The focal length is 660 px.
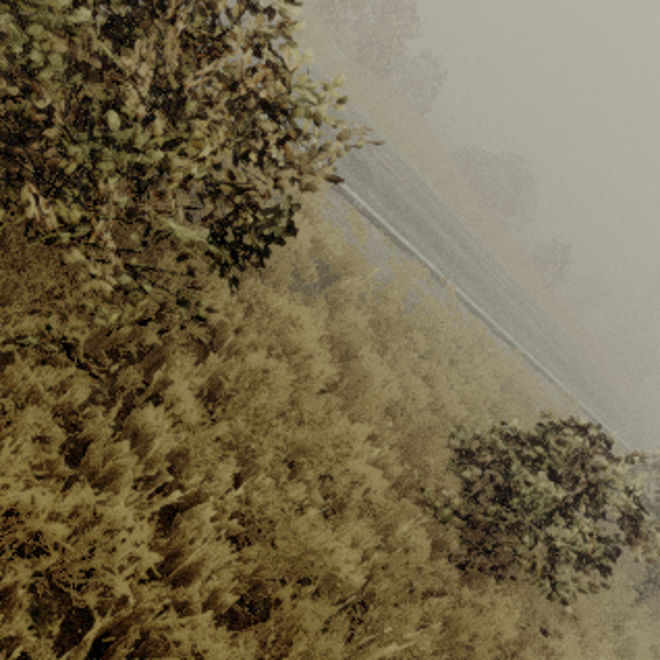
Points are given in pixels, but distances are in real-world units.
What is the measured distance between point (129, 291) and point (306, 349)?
7.21 feet

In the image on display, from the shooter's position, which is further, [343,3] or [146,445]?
[343,3]

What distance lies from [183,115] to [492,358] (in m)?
9.91

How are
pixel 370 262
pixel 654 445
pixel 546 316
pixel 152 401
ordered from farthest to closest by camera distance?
pixel 654 445
pixel 546 316
pixel 370 262
pixel 152 401

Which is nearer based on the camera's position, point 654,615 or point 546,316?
point 654,615

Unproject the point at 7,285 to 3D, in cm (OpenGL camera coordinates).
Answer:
(-186, 28, -393)

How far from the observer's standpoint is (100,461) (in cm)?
391

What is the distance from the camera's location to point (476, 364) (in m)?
11.7

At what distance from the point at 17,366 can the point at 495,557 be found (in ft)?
15.5

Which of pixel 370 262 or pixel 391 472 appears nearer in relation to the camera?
pixel 391 472

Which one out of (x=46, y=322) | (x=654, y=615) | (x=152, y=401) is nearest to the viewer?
(x=46, y=322)

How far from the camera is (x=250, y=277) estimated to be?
6.96 metres

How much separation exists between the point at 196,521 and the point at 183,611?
0.45m

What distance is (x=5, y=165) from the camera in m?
4.79

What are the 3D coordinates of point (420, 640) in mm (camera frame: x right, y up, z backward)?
(677, -2240, -5088)

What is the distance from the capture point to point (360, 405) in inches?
259

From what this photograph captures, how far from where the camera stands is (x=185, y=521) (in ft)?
12.9

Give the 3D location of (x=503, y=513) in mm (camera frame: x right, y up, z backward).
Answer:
(1753, -1805, -6791)

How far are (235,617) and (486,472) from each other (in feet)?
11.8

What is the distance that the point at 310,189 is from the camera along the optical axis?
10.8 ft

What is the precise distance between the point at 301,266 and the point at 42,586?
5293mm

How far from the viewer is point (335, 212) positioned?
10.9 meters

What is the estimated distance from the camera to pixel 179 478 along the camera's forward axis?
4.41m
